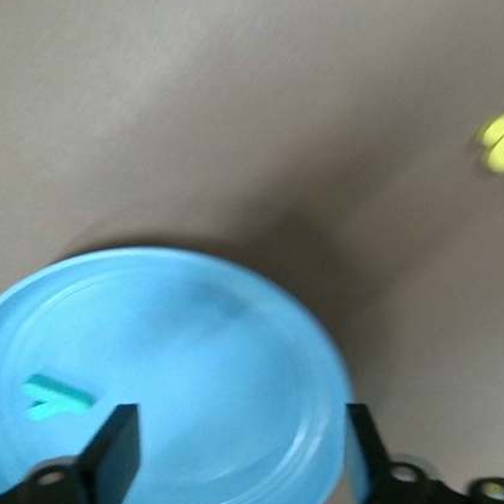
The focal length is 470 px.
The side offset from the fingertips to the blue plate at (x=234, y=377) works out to 0.9 centimetres left.
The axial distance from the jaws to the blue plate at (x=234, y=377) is 7.8 centimetres.
